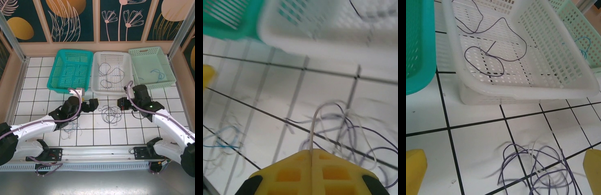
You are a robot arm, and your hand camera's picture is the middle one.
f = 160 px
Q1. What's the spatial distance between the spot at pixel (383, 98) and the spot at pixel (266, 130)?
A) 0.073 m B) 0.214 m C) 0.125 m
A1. B

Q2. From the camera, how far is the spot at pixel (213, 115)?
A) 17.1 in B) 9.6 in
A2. A

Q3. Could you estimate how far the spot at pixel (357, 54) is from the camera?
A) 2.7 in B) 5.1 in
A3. B

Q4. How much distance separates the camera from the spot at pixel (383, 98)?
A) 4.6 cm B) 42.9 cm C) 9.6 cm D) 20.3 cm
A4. D

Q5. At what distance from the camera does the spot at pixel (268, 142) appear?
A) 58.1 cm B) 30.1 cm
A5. B

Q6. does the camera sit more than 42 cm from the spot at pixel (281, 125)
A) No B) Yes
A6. A

